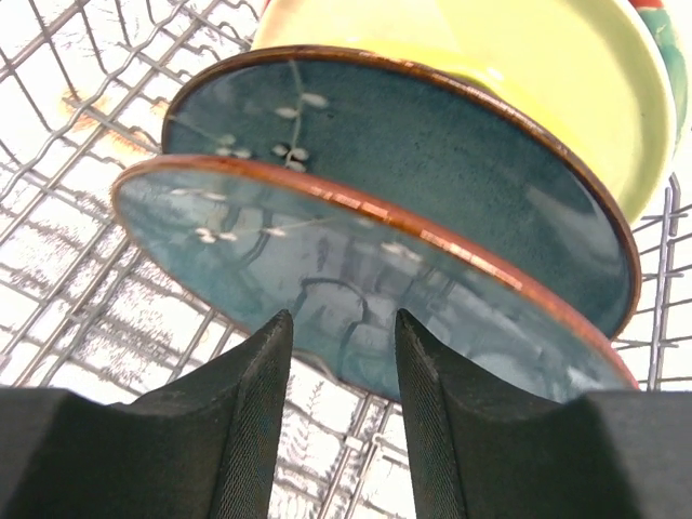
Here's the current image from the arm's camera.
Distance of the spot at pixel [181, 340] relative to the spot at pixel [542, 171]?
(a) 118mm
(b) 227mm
(b) 227mm

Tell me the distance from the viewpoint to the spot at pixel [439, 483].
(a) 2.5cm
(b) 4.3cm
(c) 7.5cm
(c) 7.5cm

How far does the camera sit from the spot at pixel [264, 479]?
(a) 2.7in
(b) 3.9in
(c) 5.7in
(b) 3.9in

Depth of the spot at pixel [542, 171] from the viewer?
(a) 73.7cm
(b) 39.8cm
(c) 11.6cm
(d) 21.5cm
(c) 11.6cm

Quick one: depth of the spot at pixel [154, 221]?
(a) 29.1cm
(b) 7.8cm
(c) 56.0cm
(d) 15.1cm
(d) 15.1cm

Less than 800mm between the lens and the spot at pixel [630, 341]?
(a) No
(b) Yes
(b) Yes

